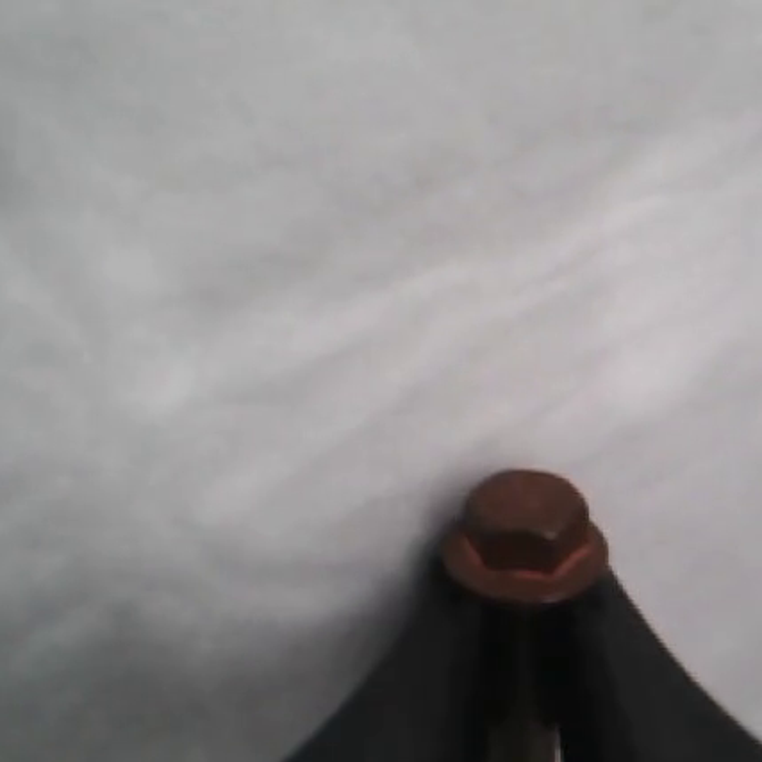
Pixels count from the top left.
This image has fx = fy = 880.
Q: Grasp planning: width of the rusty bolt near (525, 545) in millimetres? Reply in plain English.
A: Just about 18 millimetres.
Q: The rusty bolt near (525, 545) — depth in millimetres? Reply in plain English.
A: 99 millimetres from the camera.
